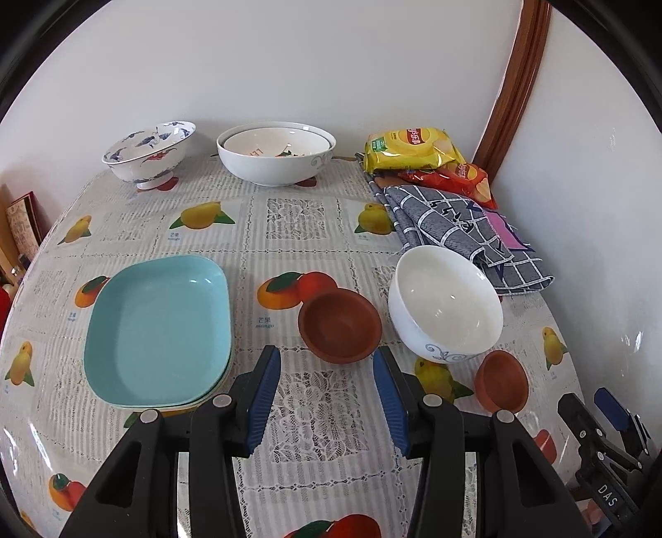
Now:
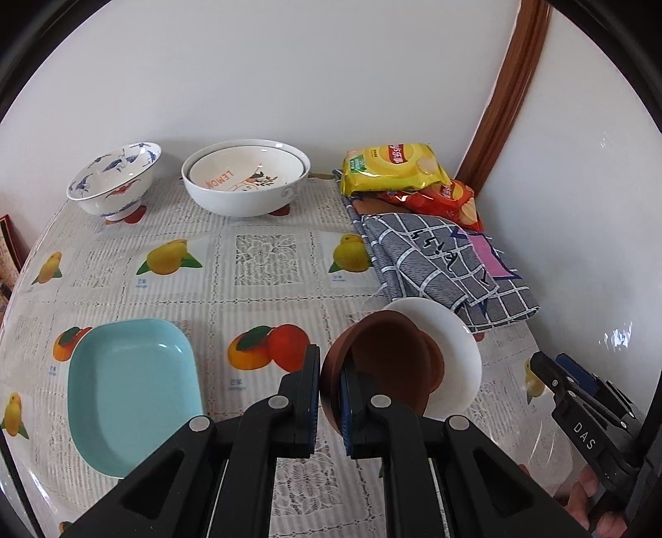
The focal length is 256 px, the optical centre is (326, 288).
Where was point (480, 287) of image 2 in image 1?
[496, 254]
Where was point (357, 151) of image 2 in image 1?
[378, 134]
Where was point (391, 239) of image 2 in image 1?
[412, 203]
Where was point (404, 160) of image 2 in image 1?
[422, 142]
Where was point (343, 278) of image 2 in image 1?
[367, 238]
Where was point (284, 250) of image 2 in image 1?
[312, 212]
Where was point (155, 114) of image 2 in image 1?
[189, 96]
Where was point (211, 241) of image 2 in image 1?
[243, 203]
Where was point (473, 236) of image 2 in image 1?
[488, 212]
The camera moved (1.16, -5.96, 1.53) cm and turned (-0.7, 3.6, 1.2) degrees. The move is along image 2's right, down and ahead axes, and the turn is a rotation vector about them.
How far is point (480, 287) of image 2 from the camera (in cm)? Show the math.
Same point in image 1: (496, 254)
Lens distortion: too large to triangulate
Depth by eye ~ 32.1 cm
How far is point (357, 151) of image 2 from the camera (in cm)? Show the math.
Same point in image 1: (378, 134)
Lens distortion: too large to triangulate
Depth by eye ~ 41.5 cm
